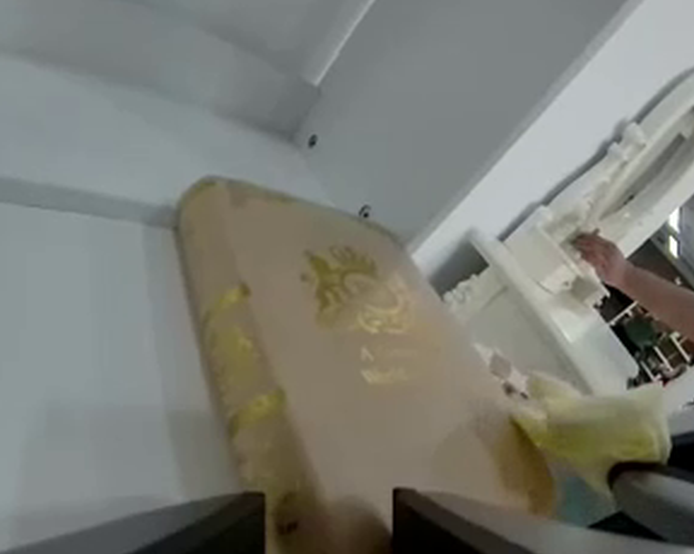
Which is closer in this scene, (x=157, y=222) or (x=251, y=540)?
(x=251, y=540)

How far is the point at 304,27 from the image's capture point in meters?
0.356

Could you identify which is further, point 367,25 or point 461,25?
point 367,25

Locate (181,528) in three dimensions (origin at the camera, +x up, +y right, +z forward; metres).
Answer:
(-0.056, -0.037, 0.065)

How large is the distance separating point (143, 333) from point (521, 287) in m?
0.756

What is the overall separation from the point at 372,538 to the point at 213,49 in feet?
1.296

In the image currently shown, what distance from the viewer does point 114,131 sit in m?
0.220

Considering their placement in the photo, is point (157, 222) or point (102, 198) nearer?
point (102, 198)

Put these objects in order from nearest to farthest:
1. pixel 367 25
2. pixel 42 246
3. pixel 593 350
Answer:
pixel 42 246, pixel 367 25, pixel 593 350

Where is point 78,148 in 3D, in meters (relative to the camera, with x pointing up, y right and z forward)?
(0.083, -0.160, 0.185)

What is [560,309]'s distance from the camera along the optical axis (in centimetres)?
80.7

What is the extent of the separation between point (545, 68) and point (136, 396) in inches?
12.07

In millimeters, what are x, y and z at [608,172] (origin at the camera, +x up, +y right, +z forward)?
(268, 636, 790)

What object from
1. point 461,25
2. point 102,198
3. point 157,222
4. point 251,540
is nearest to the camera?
point 251,540

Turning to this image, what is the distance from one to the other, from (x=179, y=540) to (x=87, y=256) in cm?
14.7

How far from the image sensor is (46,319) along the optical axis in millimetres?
119

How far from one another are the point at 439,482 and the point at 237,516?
0.296 feet

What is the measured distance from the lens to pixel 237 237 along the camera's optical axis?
167mm

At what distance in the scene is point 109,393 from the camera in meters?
0.117

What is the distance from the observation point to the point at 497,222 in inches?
33.05

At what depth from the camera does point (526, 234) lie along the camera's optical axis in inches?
33.72

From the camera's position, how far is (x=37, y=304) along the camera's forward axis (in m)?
0.121
